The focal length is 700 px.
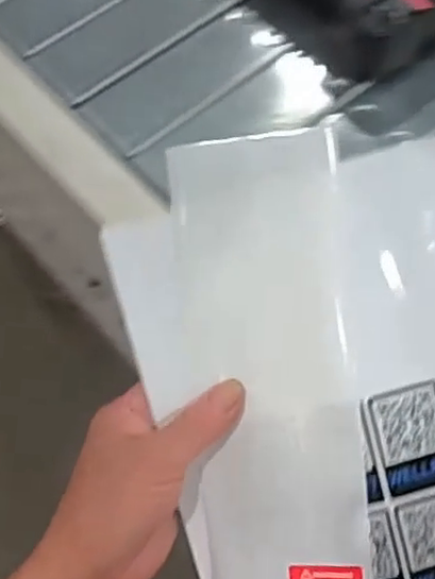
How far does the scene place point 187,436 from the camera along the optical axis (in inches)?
12.37

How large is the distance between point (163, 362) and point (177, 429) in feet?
0.12

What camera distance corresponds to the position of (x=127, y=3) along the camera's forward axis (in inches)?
35.52

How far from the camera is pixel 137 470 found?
0.30 m

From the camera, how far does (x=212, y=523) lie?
335 millimetres

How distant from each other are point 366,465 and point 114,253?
6.03 inches

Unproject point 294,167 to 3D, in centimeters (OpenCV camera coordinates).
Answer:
(3.5, -5.6, 32.7)

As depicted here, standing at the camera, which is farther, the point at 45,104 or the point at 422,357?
the point at 45,104

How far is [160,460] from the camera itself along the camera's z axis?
1.005 feet

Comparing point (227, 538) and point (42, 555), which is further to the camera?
point (227, 538)

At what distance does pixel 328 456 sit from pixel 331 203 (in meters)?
0.12

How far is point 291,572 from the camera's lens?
1.069ft

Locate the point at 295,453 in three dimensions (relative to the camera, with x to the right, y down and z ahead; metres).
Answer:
(0.037, 0.078, 0.328)

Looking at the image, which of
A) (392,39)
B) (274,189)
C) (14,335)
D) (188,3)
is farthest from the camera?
(14,335)

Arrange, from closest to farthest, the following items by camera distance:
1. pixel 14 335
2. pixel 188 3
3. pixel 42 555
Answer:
pixel 42 555
pixel 188 3
pixel 14 335

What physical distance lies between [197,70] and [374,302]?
0.63 metres

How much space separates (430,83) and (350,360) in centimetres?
58.7

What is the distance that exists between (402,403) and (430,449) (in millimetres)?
26

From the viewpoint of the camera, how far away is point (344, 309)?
0.33m

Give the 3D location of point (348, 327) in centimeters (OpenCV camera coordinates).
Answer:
(6.1, 1.8, 32.6)

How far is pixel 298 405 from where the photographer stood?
329mm

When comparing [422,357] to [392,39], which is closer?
[422,357]

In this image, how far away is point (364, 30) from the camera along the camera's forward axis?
0.78 metres
